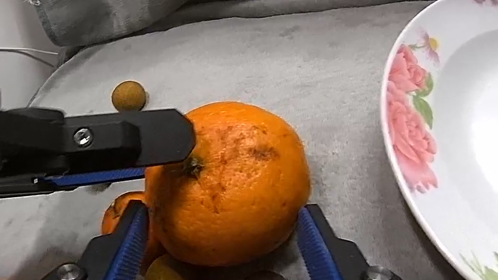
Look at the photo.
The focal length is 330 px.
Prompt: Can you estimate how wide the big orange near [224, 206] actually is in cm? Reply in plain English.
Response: Around 6.4 cm, I'd say.

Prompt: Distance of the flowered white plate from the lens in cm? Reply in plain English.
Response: About 12.5 cm from the camera.

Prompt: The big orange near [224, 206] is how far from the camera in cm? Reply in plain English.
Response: Roughly 11.1 cm from the viewpoint.

